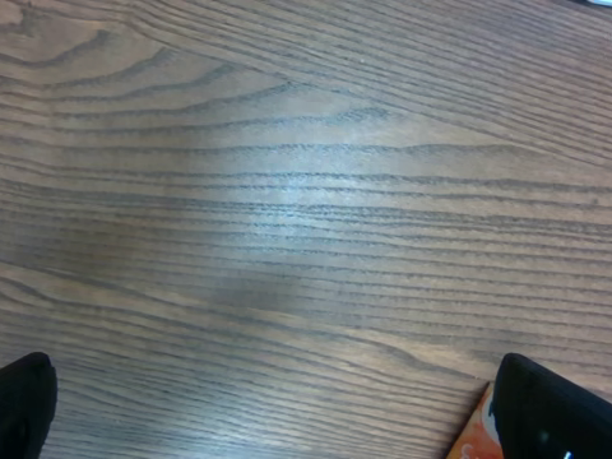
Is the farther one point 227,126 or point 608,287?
point 608,287

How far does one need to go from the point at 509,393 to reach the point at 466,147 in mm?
178

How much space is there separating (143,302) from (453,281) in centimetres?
16.9

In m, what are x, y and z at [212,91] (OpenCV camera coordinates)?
(-0.047, -0.070, 0.205)

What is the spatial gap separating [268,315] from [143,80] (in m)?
0.135

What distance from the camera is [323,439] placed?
229 mm

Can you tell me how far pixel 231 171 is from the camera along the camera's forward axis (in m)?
0.210

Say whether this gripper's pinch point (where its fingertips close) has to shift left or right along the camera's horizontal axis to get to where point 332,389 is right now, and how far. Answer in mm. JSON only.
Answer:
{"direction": "right", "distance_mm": 23}

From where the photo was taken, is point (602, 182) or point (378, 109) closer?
point (378, 109)

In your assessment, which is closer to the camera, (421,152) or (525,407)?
(525,407)

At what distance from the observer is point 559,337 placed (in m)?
0.259

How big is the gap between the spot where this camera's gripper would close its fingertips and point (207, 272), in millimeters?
123

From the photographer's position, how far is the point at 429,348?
0.788 ft

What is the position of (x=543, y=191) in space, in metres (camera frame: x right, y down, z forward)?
(0.136, -0.022, 0.250)

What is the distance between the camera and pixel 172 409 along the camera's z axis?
210mm

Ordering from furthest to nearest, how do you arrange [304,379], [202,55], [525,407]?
[304,379] → [202,55] → [525,407]

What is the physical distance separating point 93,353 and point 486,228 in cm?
22.2

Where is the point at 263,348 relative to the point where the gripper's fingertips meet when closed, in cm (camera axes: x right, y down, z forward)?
(-1.3, 2.9, 12.4)

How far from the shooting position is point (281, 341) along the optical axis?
0.723 feet

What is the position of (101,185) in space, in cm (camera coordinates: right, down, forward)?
(-10.1, -2.2, 19.6)

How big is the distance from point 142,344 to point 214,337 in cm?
3.7

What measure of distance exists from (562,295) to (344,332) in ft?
0.442

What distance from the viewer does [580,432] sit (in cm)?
6.8

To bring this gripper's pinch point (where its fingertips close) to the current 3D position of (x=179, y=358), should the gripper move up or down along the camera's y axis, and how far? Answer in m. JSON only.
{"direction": "down", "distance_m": 0.033}

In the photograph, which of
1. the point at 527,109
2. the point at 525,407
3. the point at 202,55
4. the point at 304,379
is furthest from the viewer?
the point at 527,109

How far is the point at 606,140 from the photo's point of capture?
257 millimetres

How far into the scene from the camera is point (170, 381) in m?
0.209
